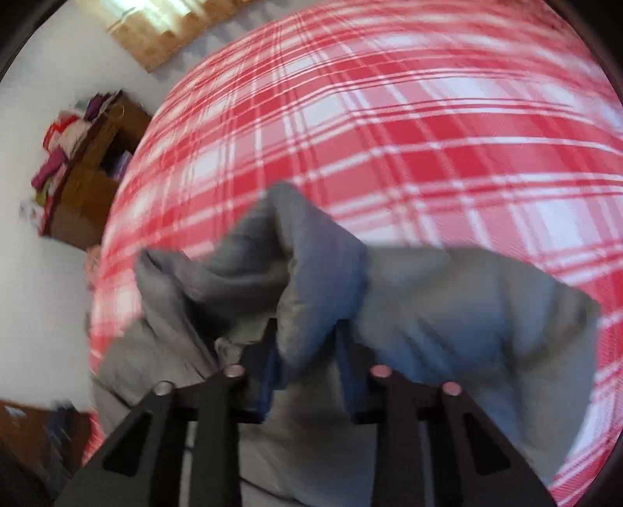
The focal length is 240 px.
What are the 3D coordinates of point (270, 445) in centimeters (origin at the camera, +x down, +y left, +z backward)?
(9.0, 1.7, -9.4)

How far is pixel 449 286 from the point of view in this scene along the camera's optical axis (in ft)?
0.298

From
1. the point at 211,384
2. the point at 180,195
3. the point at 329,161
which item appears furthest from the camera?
the point at 180,195

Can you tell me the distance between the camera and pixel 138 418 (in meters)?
0.048

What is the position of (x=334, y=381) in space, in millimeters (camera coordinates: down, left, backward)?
(51, -13, -95)

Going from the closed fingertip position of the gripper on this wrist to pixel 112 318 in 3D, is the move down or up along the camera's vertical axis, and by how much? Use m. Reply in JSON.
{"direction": "down", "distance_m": 0.034}

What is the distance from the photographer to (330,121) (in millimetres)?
174

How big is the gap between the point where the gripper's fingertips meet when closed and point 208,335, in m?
0.061

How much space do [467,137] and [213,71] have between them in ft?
1.937

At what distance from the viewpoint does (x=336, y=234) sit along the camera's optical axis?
0.345 ft

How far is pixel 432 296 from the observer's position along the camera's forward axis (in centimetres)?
9.0

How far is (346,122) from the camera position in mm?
167

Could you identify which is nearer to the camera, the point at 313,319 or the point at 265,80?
the point at 313,319

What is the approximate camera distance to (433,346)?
0.083m

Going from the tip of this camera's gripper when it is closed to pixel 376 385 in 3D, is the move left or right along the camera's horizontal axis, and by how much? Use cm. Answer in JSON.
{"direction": "right", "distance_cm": 2.2}

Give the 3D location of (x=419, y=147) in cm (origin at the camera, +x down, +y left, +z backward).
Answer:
(-8.1, -7.9, -13.5)

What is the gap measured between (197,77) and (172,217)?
54.6 cm

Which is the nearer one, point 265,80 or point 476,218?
point 476,218

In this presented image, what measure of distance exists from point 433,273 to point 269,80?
0.315m

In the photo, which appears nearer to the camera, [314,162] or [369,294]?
[369,294]

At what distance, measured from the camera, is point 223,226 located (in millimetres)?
188

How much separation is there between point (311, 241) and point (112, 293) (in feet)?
1.047

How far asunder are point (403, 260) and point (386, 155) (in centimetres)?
8.2

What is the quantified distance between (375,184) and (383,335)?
3.74 inches

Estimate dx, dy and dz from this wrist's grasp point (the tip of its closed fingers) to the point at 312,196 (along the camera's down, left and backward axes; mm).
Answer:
(-84, -5, -30)

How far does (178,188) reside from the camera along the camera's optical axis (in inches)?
9.65

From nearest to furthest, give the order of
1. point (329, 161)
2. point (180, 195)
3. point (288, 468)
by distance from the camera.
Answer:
1. point (288, 468)
2. point (329, 161)
3. point (180, 195)
